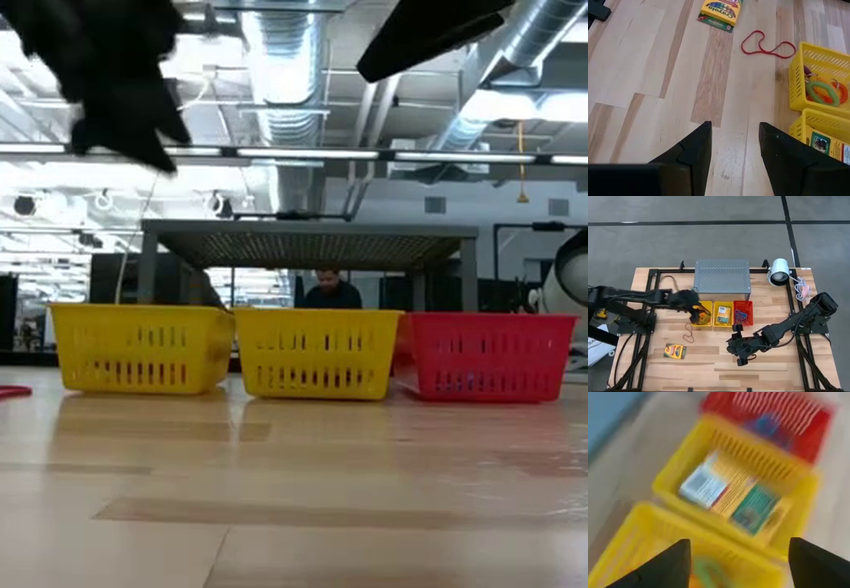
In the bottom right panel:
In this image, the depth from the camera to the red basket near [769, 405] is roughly thirty-six centimetres.
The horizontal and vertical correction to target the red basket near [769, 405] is six centimetres right and seven centimetres up.
